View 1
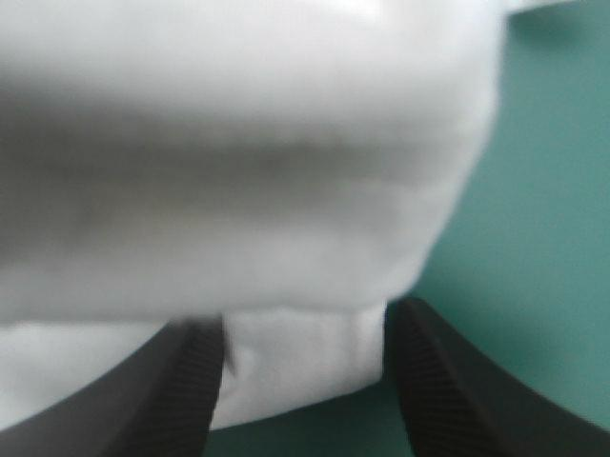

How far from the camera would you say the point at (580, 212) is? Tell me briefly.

Approximately 4.8 inches.

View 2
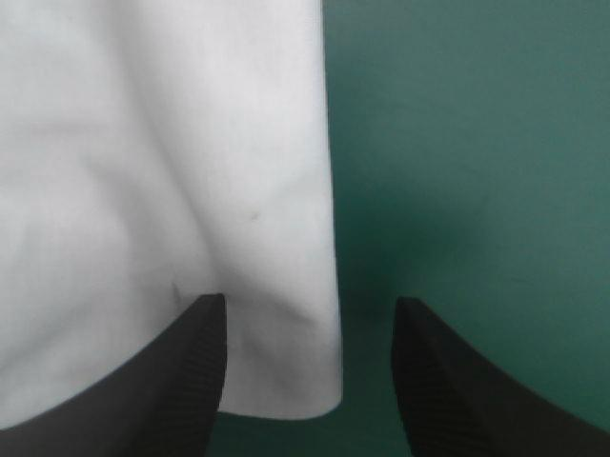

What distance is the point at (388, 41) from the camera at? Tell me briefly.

4.8 inches, roughly.

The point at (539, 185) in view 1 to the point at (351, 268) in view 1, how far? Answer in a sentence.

It comes to 2.1 inches.

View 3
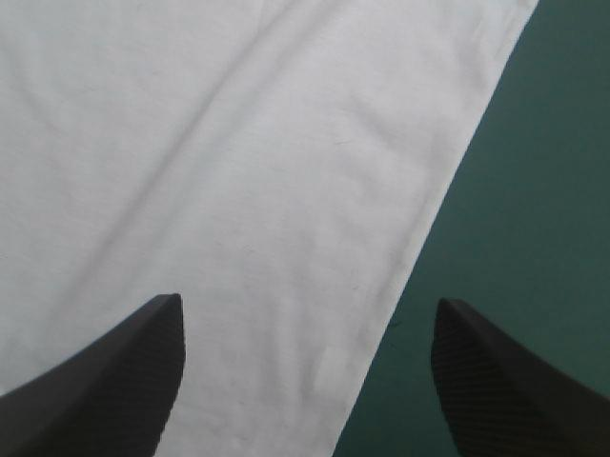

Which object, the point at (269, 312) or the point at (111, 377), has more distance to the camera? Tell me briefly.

Looks like the point at (269, 312).

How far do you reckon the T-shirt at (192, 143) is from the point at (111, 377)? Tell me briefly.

Estimated: 6.4 inches.

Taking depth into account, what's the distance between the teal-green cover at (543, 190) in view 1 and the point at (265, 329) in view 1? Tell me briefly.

About 3.2 inches apart.

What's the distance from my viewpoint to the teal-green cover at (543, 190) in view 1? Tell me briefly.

4.8 inches, roughly.

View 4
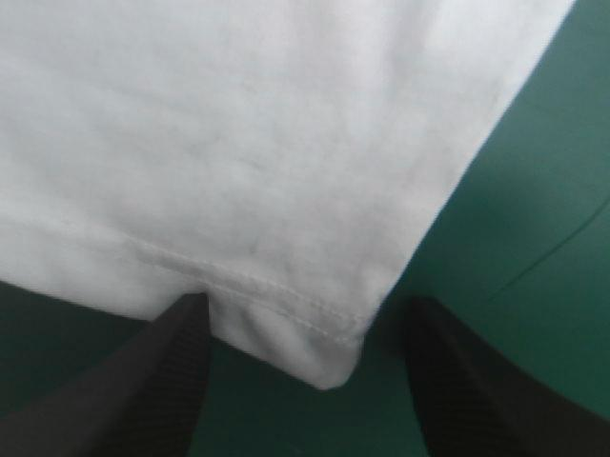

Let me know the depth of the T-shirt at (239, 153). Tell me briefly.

Roughly 4.1 inches.

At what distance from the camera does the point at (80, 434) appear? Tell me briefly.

Maybe 2.5 inches.

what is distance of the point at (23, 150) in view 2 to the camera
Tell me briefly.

Looks like 4.9 inches.

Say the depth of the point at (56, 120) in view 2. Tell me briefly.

Approximately 4.8 inches.

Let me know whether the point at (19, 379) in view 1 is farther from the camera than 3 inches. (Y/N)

Y

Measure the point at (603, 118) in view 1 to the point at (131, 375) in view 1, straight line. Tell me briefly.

Close to 4.9 inches.

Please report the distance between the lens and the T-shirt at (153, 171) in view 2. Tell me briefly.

4.9 inches, roughly.

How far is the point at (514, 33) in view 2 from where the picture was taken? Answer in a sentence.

The point at (514, 33) in view 2 sits about 4.8 inches away.

